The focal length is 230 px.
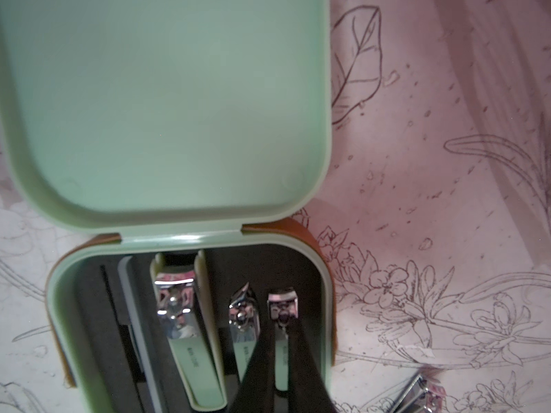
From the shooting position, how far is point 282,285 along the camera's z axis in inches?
3.76

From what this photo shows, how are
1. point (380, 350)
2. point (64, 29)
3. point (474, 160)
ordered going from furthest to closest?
point (380, 350) > point (474, 160) > point (64, 29)

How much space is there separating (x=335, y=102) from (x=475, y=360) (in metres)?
0.15

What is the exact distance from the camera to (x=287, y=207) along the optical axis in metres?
0.09

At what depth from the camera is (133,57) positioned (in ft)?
0.26

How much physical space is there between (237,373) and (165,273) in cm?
5.8

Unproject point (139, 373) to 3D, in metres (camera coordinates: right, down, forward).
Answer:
(-0.060, 0.068, 0.105)

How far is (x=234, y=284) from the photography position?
96 mm

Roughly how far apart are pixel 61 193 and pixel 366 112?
11.5 cm

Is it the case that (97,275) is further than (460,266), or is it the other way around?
(460,266)

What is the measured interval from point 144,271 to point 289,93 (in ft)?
0.27

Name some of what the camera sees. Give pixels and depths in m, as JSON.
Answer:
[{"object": "small clipper", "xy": [282, 304], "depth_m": 0.094}, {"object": "large clipper", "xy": [184, 321], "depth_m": 0.090}]

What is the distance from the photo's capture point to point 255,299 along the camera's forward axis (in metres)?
0.10

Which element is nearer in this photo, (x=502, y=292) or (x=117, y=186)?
(x=117, y=186)

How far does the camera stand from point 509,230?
0.11 m

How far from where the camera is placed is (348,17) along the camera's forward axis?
0.08m

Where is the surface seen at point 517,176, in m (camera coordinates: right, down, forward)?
(0.108, -0.013, 0.100)

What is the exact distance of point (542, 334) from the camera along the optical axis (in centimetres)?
12.5
